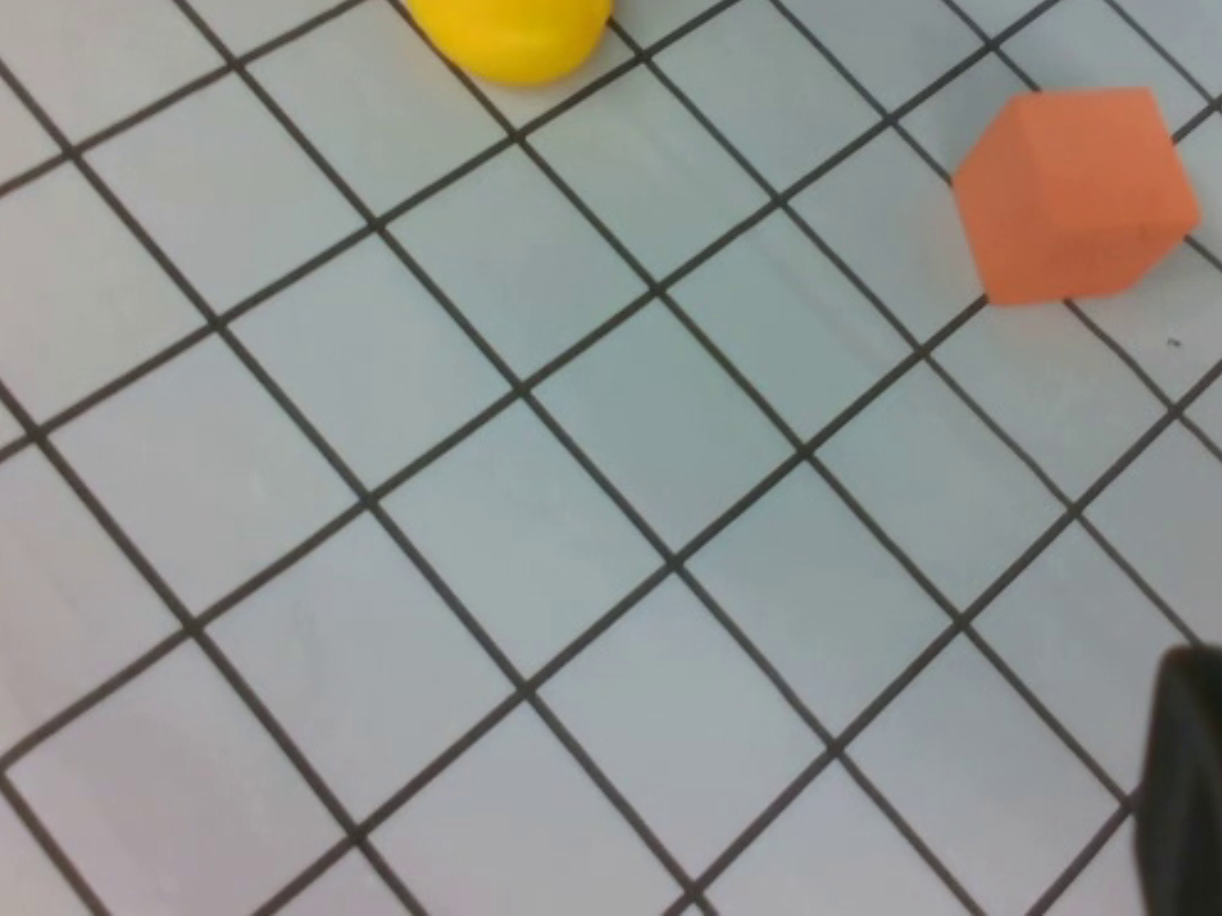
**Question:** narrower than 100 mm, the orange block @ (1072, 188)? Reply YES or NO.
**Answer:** YES

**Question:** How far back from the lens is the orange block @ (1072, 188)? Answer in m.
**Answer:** 0.329

